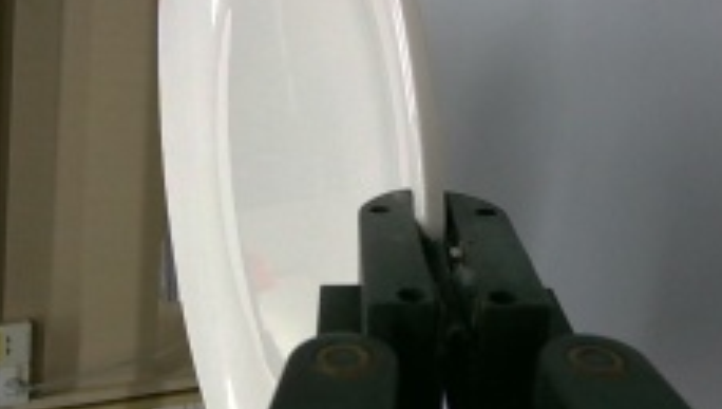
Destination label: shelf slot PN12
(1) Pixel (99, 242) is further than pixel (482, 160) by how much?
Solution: Approx. 3.9 feet.
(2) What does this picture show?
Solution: A black gripper is holding the rim of a shiny white plate, with a plain grey-blue surface on the right and a brown background on the left.
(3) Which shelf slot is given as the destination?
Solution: PN12
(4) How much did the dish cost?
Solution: The photo can't show that.
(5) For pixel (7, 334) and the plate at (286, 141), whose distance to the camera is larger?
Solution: Pixel (7, 334).
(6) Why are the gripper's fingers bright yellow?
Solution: They aren't yellow; they're black.
